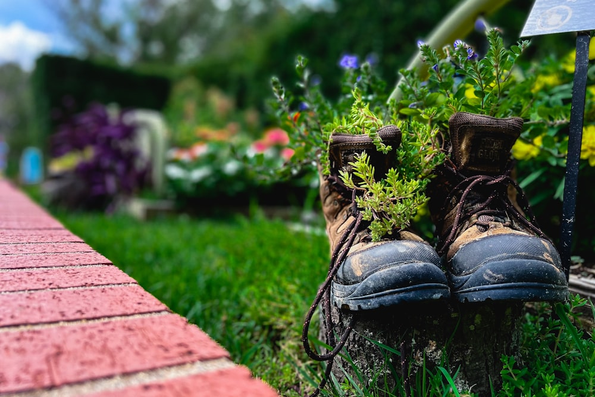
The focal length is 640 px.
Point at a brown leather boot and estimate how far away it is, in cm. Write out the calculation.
Location: (489, 219)
Edges: (459, 114), (514, 298)
Span in pixels = √((514 - 459)² + (298 - 114)²) = 192 px
Physical span ≈ 20.8 cm
Distance from the camera = focal length × physical span / span in pixels = 640 × 20.8 / 192 = 69.3 cm
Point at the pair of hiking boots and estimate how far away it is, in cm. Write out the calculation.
Location: (459, 219)
Edges: (327, 228), (536, 227)
Span in pixels = √((536 - 327)² + (228 - 227)²) = 209 px
Physical span ≈ 22.3 cm
Distance from the camera = focal length × physical span / span in pixels = 640 × 22.3 / 209 = 68.3 cm
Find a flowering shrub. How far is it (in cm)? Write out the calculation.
Location: (226, 165)
Edges: (166, 175), (292, 153)
Span in pixels = √((292 - 166)² + (175 - 153)²) = 128 px
Physical span ≈ 47.7 cm
Distance from the camera = focal length × physical span / span in pixels = 640 × 47.7 / 128 = 238.5 cm
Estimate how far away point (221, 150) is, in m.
2.48
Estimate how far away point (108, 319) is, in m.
0.55
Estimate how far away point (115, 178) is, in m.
2.58
